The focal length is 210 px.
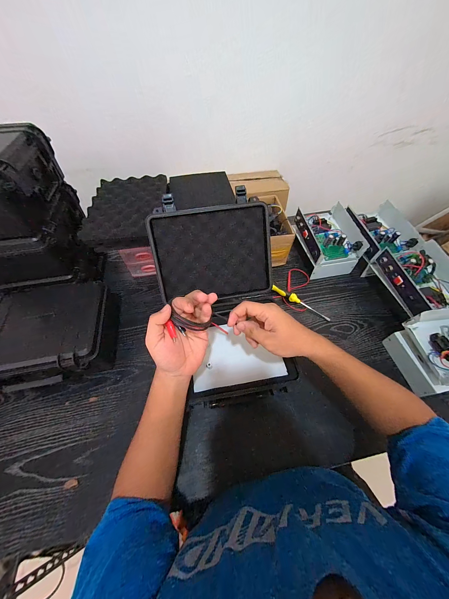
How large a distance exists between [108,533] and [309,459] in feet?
1.21

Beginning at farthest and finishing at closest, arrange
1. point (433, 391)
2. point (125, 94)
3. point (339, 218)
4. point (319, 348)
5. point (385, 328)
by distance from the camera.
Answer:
point (125, 94)
point (339, 218)
point (385, 328)
point (433, 391)
point (319, 348)

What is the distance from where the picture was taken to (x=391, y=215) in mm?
705

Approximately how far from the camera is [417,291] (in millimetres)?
522

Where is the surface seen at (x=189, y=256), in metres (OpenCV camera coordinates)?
(-0.084, -0.104, 0.516)

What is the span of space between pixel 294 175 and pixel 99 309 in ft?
4.43

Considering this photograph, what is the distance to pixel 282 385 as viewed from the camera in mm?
495

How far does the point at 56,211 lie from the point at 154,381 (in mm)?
490

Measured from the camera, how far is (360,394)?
0.35 metres

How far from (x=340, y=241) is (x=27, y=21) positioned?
1043mm

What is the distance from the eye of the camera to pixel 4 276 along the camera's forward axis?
524mm

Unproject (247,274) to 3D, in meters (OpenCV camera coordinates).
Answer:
(0.058, -0.064, 0.540)

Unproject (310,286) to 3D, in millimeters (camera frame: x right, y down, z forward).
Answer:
(277, -43, 686)

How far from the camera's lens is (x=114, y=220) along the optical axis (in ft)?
1.74

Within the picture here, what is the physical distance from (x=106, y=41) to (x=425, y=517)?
1.33 meters

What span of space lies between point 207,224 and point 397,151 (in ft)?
4.30

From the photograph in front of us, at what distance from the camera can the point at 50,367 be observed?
471 mm

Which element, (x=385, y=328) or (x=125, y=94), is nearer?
(x=385, y=328)

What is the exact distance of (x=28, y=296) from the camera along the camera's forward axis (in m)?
0.54

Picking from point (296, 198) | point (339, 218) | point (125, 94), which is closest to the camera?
point (339, 218)

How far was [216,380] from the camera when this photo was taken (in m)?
0.47

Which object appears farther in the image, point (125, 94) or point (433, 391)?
point (125, 94)

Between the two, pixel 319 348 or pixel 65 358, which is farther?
pixel 65 358
